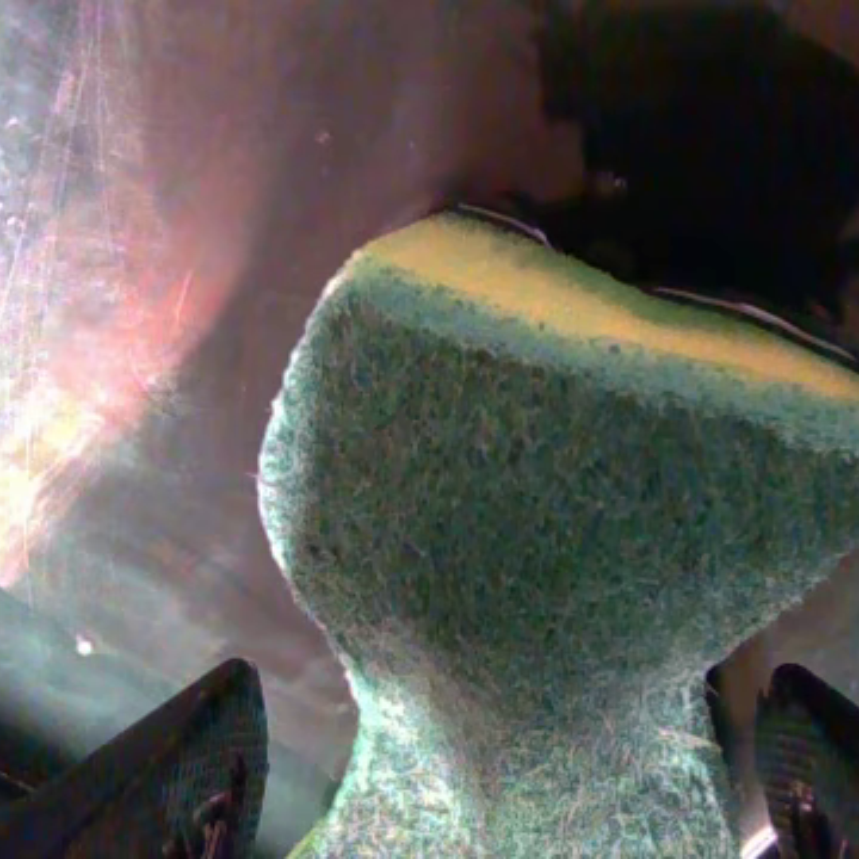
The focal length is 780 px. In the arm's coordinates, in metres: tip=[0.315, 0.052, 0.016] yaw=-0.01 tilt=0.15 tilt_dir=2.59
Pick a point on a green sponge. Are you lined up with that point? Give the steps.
Green sponge: pixel (578, 473)
Going straight down, the gripper lands at: (504, 705)
Error right in the image ~ 0.008 m
Error up in the image ~ 0.036 m
Image right, in the arm's axes = (cos(yaw), sin(yaw)) = (cos(-0.01), sin(-0.01)) = (1.000, -0.010)
Image up, in the arm's axes = (-sin(yaw), cos(yaw)) = (0.010, 1.000)
Move = error right * image right + error up * image up = 0.008 * (1.000, -0.010) + 0.036 * (0.010, 1.000) = (0.008, 0.036) m
Goal = tip + move = (0.315, 0.052) + (0.008, 0.036) = (0.323, 0.088) m
Distance to move = sqrt(0.008**2 + 0.036**2) = 0.037 m
Lined up (within 0.02 m)? 0.037 >= 0.02, so no
